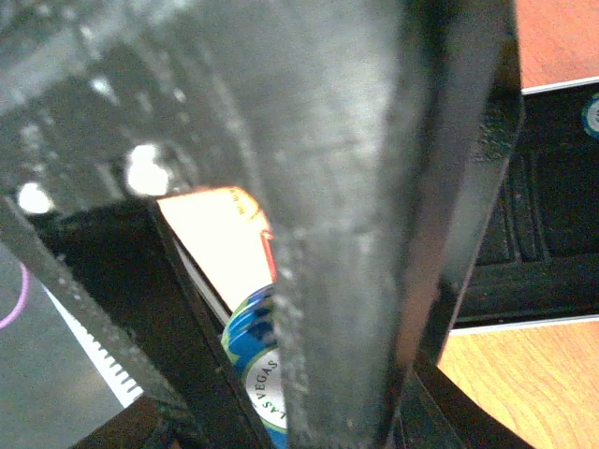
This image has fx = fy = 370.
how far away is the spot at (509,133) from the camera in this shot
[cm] Approximately 9.3 centimeters.
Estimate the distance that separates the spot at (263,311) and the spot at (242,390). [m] Approximately 0.018 meters.
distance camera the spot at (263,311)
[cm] Approximately 7.6 centimeters.
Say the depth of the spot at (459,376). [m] Approximately 0.354 meters.
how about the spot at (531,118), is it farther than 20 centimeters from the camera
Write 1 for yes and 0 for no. 1
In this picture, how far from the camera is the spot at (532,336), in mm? Approximately 347 millimeters.
